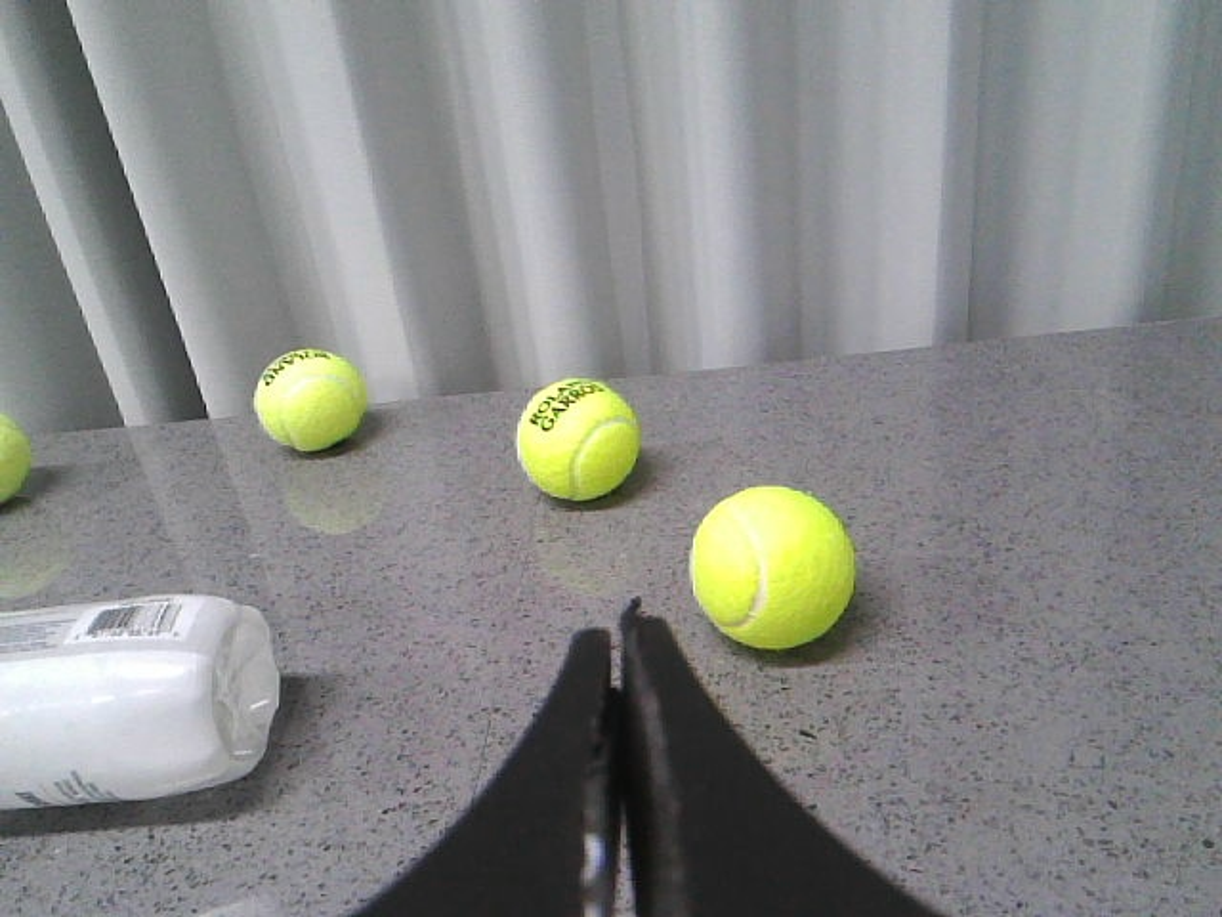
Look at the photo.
* **the tennis ball at column 770, row 549 depth (from camera):** 36.5 centimeters
* **width of the tennis ball at column 770, row 549:** 6.6 centimeters
